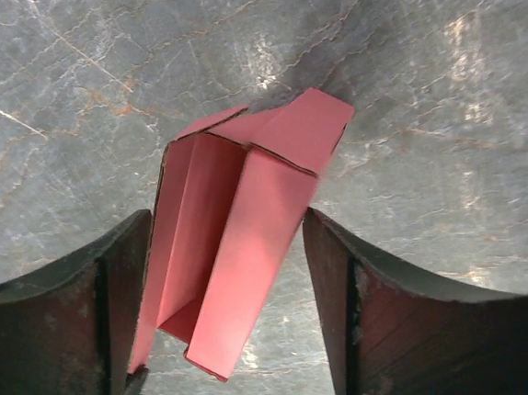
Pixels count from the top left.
Compute the distance along the gripper's forward axis from the finger tips to the paper box located at x=224, y=190.
Answer:
roughly 2.4 centimetres
Sideways distance, fingertips to the paper box located at x=224, y=190?
Answer:
left: 0.1 centimetres
